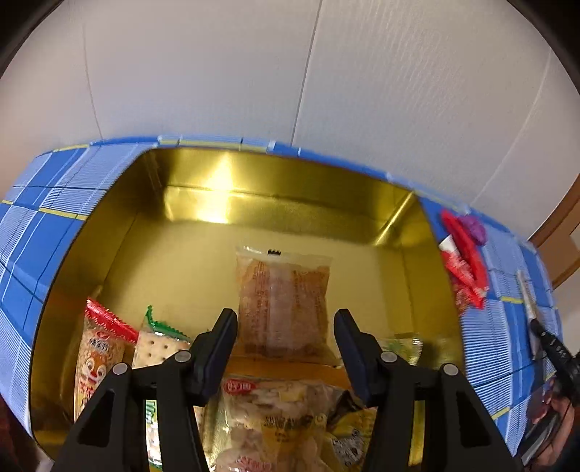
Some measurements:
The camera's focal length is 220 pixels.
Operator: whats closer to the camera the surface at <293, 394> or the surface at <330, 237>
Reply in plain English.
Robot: The surface at <293, 394> is closer.
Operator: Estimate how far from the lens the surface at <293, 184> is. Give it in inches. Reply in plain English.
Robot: Approximately 8.2 inches.
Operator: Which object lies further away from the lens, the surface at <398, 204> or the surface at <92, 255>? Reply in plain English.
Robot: I think the surface at <398, 204>.
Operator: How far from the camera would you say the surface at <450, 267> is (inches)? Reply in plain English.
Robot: I'd say 7.5 inches.
